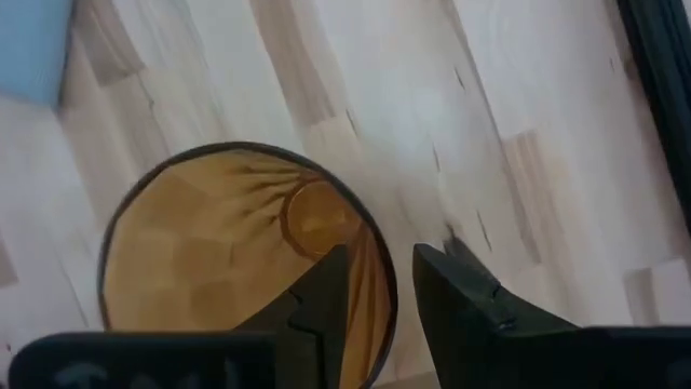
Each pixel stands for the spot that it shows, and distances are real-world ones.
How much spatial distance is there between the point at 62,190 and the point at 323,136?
213mm

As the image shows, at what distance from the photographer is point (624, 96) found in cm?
23.2

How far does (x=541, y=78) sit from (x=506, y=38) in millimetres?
36

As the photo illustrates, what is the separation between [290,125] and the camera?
0.25m

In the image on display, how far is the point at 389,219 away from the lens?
0.834ft

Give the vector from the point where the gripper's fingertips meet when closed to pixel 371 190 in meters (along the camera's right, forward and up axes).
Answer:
(0.007, 0.144, 0.023)

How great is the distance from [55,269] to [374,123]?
0.28 m

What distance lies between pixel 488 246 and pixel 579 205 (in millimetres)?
67

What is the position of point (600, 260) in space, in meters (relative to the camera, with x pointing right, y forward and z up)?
(0.177, 0.243, -0.045)

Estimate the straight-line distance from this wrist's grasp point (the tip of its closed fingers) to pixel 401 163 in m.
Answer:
0.15

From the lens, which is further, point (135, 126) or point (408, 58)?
point (135, 126)

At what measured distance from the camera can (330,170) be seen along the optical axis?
0.25m

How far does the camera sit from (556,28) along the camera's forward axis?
0.23 m

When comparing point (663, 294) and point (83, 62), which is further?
point (83, 62)

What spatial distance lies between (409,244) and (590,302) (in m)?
0.13

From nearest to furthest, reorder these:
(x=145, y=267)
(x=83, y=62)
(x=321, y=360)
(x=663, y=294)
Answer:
1. (x=321, y=360)
2. (x=145, y=267)
3. (x=663, y=294)
4. (x=83, y=62)

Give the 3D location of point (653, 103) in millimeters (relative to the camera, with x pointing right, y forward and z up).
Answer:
(201, 228, 62)

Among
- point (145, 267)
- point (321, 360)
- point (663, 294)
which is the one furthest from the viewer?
point (663, 294)

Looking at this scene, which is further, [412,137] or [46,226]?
[46,226]

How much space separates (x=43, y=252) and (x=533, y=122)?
0.39 m

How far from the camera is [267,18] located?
0.25 m

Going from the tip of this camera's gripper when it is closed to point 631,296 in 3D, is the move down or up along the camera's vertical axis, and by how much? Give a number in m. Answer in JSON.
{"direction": "down", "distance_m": 0.051}

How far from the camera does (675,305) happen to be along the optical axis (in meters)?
0.24

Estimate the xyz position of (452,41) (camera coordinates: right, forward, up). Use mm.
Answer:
(72, 239, 106)

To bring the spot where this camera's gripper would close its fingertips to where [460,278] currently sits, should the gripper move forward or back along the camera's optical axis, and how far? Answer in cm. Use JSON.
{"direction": "back", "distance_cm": 2.9}

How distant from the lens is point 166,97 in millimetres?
260

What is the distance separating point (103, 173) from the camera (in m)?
0.27
